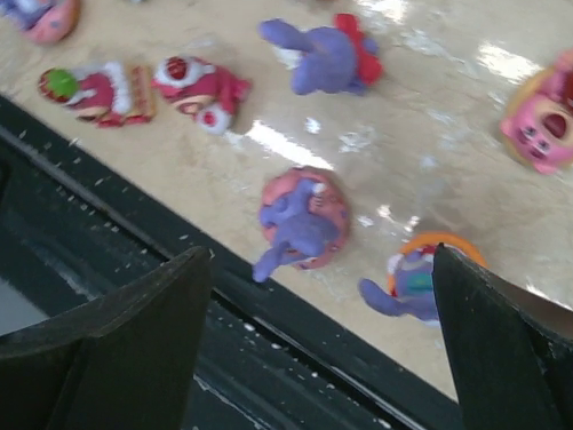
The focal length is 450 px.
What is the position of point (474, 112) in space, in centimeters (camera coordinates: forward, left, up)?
(24.9, -10.8, 5.9)

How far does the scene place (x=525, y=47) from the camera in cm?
23.2

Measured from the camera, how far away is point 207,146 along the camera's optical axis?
1.067 feet

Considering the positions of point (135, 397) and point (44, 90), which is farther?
point (44, 90)

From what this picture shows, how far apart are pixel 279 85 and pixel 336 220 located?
0.321 feet

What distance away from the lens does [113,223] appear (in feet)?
1.217

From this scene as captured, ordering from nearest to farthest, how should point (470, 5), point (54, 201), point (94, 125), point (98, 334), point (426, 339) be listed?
point (98, 334), point (470, 5), point (426, 339), point (94, 125), point (54, 201)

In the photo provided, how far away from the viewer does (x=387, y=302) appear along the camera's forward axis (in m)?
0.187

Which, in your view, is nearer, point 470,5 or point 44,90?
point 470,5

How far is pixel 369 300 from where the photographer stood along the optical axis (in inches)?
7.35

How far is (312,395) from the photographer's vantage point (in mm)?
319

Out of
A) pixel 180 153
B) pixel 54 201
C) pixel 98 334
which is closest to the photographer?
pixel 98 334

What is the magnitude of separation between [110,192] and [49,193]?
0.061m

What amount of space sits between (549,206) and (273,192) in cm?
16.2

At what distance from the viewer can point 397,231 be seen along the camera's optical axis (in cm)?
27.9

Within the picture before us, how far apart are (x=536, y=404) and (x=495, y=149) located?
0.202 metres

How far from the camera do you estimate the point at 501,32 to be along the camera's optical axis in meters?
0.236

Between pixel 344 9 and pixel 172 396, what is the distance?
0.239 metres

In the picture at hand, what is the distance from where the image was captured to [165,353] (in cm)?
10.9

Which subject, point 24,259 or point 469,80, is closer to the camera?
point 469,80

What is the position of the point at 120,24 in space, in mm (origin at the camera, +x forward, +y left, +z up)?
(339, 123, 142)

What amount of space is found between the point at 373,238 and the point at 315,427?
0.472 feet

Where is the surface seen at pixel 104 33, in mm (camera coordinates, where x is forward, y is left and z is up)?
(346, 137, 137)
